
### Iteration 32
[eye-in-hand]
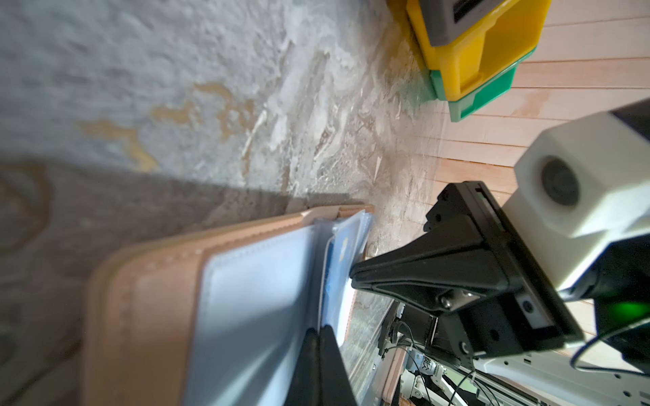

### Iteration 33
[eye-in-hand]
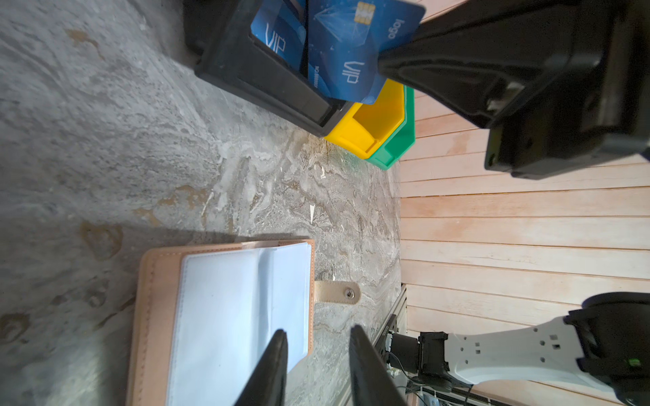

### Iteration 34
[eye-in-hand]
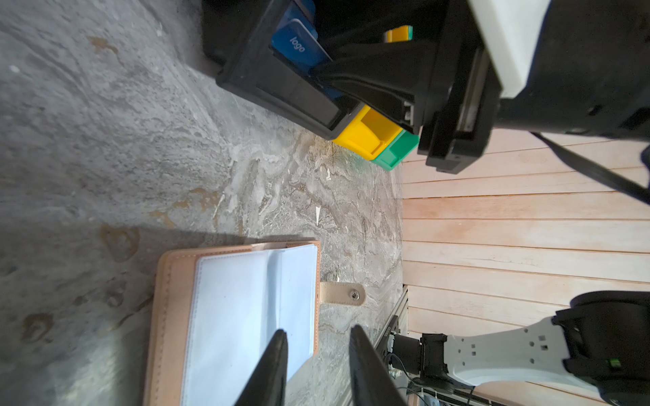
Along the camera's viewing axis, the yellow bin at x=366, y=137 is 25 cm out.
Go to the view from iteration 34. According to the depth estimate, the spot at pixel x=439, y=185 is 75 cm from the camera.
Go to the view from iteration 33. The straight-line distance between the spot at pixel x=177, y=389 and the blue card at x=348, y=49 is 19 cm.
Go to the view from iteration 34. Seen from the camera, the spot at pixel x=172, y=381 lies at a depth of 10 cm.
